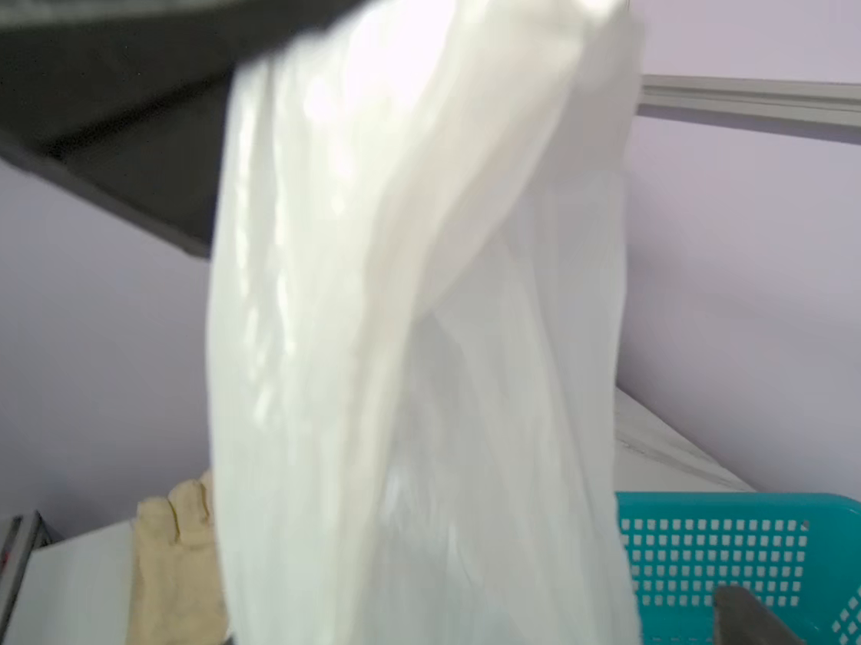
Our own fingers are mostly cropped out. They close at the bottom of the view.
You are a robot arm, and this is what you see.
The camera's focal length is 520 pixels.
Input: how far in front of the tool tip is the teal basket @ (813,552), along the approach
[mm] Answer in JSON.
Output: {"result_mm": 238}
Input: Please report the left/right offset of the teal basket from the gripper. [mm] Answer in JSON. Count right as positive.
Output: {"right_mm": 263}
